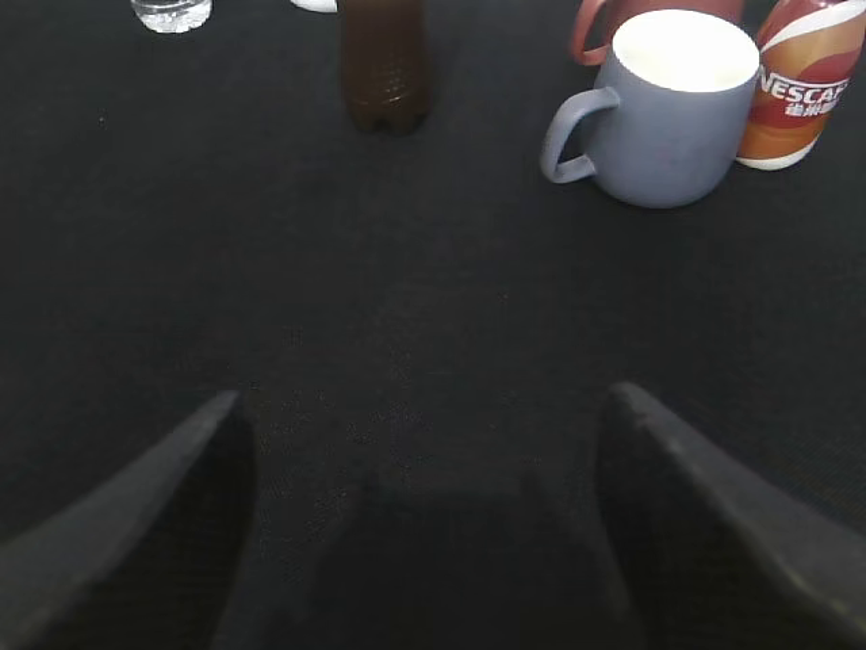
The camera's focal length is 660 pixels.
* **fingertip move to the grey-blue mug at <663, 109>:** Right: 118 millimetres, up: 24 millimetres, forward: 230 millimetres
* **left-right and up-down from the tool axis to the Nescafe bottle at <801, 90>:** Right: 200 millimetres, up: 28 millimetres
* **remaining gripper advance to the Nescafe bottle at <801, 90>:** 260 millimetres
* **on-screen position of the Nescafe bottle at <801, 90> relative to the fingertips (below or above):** Above
